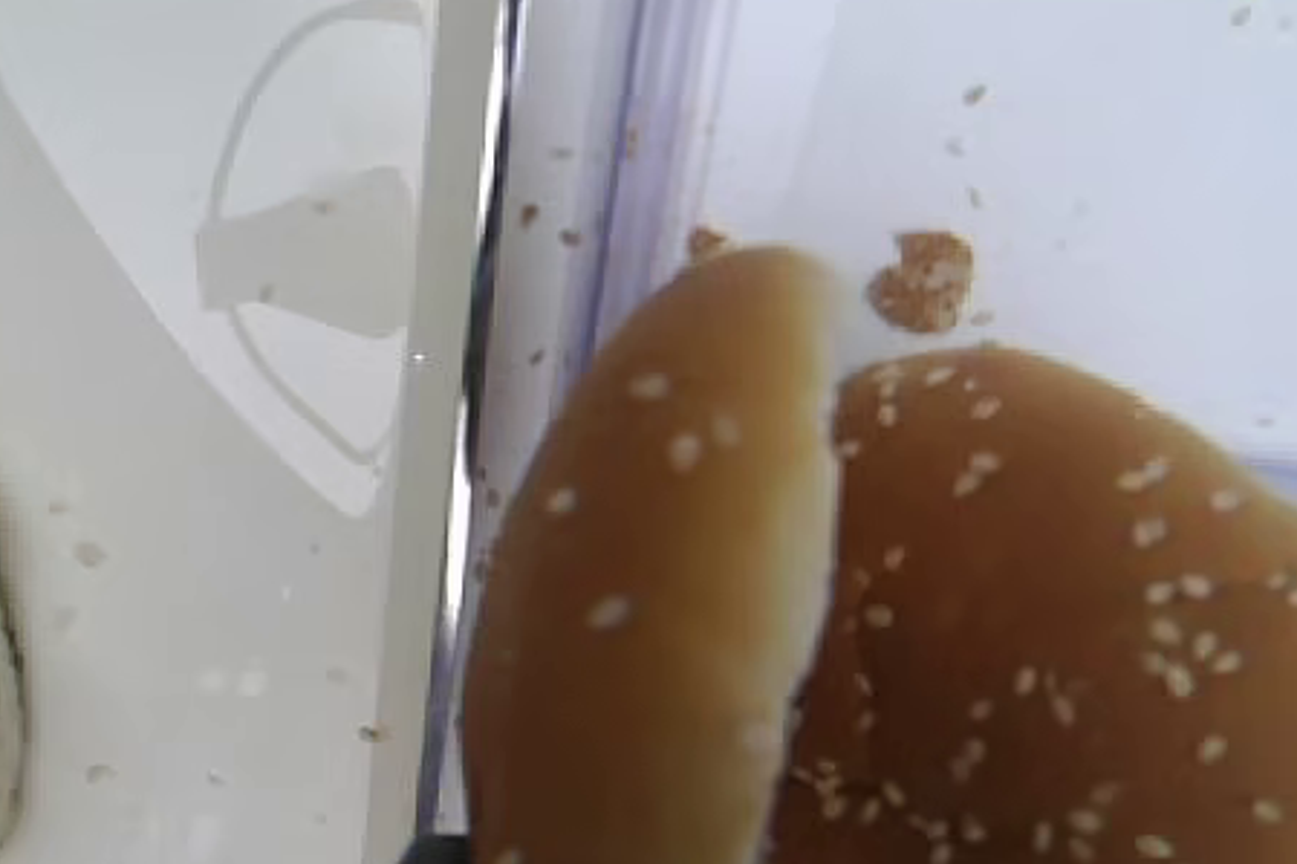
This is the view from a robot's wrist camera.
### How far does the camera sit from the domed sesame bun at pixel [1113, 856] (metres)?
0.121 metres

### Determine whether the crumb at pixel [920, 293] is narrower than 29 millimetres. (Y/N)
Y

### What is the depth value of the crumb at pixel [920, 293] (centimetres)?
19.6 centimetres

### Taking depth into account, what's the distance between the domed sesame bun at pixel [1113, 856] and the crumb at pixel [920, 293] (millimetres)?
98 millimetres

